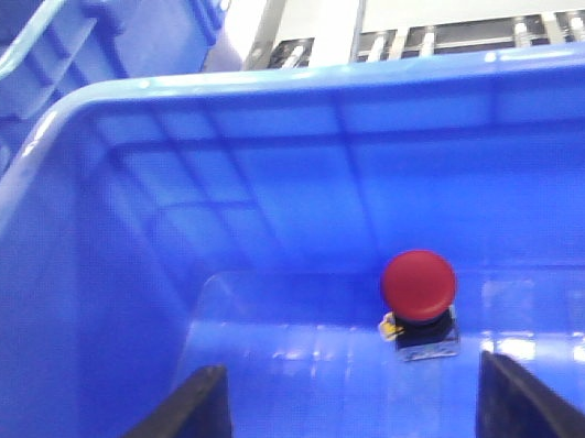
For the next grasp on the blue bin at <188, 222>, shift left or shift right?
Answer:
Left
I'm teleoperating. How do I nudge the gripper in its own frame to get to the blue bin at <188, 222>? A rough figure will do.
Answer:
Left by 0.10 meters, down by 0.03 meters, forward by 0.22 meters
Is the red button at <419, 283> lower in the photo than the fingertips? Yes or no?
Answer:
No
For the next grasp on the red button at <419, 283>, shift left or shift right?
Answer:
Right
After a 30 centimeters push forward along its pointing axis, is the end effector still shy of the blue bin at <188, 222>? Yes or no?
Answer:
No
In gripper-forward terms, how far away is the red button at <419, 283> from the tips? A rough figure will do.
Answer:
0.14 meters
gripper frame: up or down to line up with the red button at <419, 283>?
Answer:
Down
